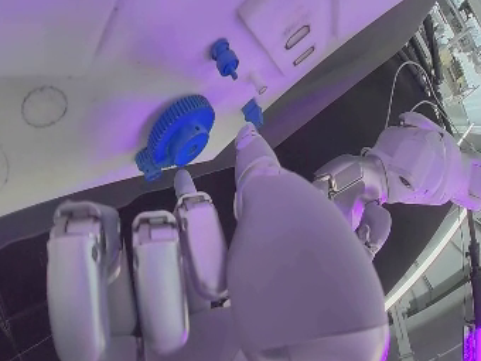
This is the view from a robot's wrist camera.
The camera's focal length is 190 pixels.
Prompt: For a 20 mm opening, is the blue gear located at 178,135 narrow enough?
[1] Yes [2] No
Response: 2

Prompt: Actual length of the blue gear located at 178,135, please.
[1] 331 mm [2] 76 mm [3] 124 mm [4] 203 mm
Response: 2

